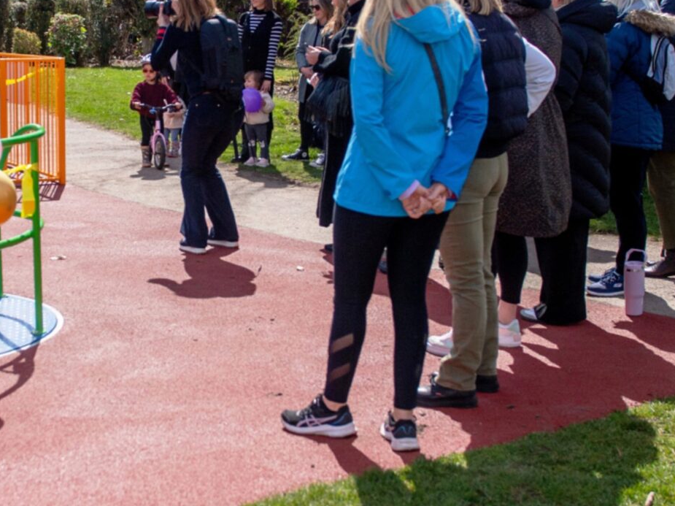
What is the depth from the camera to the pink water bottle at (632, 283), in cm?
703.1
